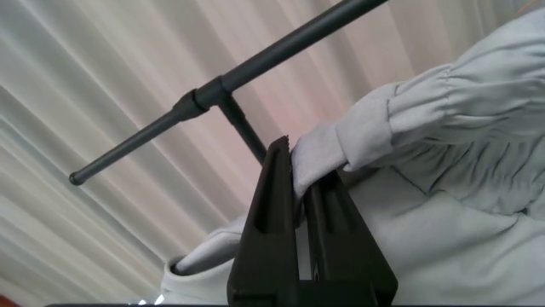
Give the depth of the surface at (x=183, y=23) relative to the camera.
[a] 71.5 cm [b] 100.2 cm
b
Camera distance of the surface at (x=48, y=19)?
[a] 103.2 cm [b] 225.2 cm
a
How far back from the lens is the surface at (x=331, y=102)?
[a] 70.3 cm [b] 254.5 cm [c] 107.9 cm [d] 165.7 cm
c
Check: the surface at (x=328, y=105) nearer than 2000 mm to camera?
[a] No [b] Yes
b
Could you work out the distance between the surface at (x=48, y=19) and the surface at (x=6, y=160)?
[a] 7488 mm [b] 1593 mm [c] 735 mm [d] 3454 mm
c
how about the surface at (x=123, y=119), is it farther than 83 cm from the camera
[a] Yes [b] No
a
